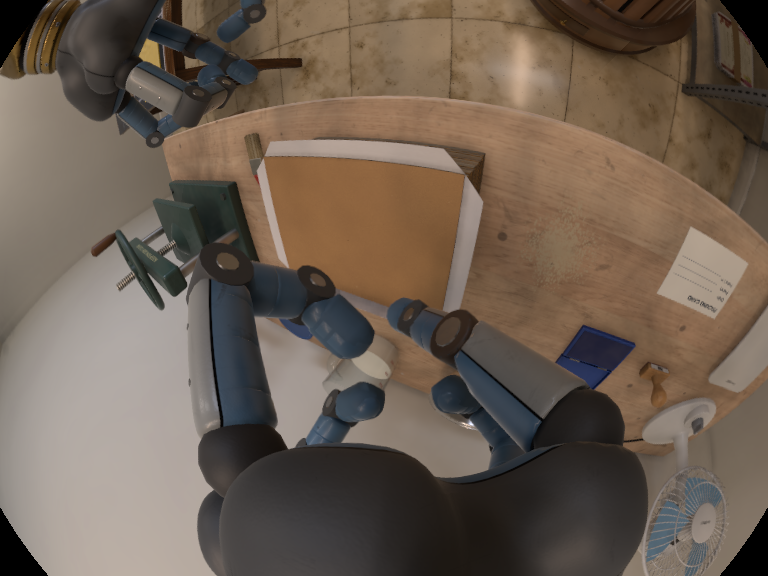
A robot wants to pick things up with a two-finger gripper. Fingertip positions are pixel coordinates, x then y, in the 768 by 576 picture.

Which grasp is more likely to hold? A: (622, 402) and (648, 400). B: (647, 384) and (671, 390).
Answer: B

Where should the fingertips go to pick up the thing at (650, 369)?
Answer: [[644, 391], [669, 389]]

